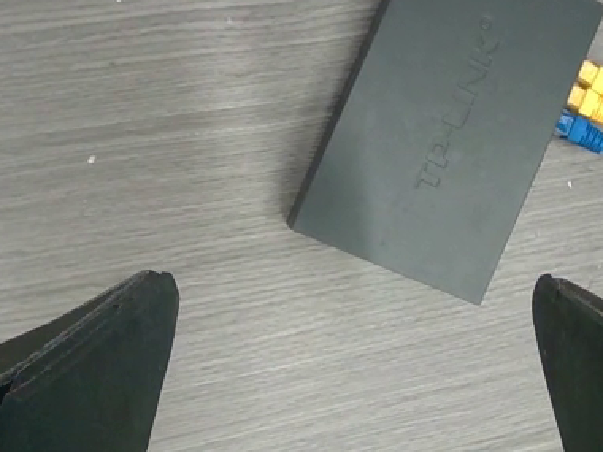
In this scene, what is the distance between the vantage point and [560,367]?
12.3 cm

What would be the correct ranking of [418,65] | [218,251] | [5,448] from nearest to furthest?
[5,448] → [418,65] → [218,251]

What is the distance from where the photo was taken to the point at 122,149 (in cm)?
28.9

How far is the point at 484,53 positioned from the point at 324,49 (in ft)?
0.246

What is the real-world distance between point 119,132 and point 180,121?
2.7cm

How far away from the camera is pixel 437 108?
10.96 inches

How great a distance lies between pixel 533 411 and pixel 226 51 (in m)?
0.247

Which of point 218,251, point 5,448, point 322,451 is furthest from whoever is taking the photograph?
point 322,451

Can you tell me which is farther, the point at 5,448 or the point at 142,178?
the point at 142,178

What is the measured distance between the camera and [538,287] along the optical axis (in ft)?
0.466

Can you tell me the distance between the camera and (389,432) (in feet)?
1.060

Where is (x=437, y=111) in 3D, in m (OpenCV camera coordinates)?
(0.062, -0.052, 0.279)

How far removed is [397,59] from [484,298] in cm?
13.3

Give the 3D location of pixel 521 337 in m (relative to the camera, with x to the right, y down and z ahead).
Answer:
(0.118, 0.060, 0.326)

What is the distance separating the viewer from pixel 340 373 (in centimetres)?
31.5

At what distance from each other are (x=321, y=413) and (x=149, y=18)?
8.07 inches

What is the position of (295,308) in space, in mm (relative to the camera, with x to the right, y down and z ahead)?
(-2, 40, 308)

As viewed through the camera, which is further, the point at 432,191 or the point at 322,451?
the point at 322,451

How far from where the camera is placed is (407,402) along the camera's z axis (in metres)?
0.322

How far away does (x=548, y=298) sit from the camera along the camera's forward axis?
0.435 ft

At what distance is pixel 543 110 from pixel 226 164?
0.499 ft

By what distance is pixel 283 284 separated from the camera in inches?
12.03

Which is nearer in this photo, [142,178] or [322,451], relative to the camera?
[142,178]
